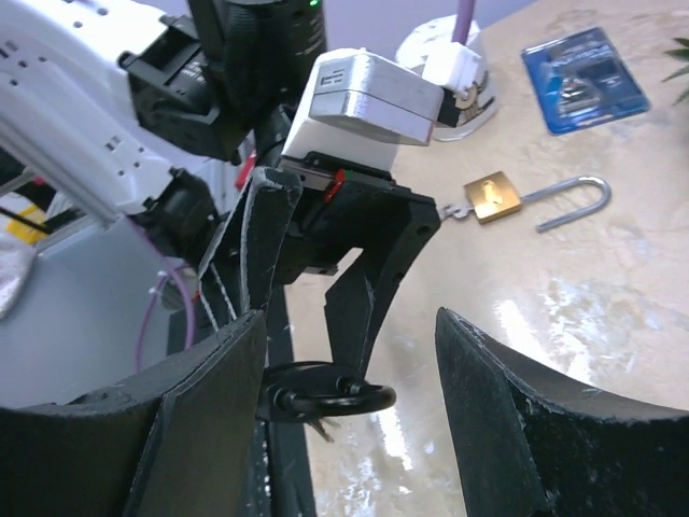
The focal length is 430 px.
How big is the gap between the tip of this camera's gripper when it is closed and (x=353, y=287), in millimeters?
102

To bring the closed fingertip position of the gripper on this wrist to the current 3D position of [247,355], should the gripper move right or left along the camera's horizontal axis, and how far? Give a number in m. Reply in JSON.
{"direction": "left", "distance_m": 0.028}

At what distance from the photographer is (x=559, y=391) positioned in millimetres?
76

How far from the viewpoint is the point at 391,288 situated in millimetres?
240

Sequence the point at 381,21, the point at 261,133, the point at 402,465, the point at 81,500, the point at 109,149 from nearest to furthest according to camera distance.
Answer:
the point at 81,500 < the point at 261,133 < the point at 402,465 < the point at 109,149 < the point at 381,21

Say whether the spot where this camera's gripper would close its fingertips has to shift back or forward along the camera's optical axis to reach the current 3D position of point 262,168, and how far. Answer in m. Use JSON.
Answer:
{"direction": "forward", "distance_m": 0.030}

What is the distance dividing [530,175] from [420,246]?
0.299 meters

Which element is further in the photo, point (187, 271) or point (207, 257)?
point (187, 271)

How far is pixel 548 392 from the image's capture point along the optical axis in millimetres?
75

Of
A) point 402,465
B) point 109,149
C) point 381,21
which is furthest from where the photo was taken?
point 381,21

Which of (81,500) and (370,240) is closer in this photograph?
(81,500)

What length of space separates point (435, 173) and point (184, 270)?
377 mm

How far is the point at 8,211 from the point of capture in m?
1.865

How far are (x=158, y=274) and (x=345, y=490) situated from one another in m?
0.432

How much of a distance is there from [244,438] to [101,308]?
2.084 ft

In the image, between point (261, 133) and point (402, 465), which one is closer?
point (261, 133)

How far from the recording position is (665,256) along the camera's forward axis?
1.170 feet

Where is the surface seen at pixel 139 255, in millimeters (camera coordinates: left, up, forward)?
(350, 15, 690)

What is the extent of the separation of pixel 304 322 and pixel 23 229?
208.9 cm

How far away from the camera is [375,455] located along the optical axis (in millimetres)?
358

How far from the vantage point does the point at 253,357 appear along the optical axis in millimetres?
127

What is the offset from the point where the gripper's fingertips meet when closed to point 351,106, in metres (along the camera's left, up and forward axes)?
(-0.001, 0.076, 0.004)

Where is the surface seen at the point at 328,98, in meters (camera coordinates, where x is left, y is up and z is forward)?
(0.009, 0.065, 0.165)

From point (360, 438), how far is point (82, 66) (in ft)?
1.170

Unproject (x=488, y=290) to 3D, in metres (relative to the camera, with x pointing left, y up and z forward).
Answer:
(-0.130, -0.024, 0.407)

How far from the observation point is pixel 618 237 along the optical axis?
384mm

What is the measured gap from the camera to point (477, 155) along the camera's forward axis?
0.521m
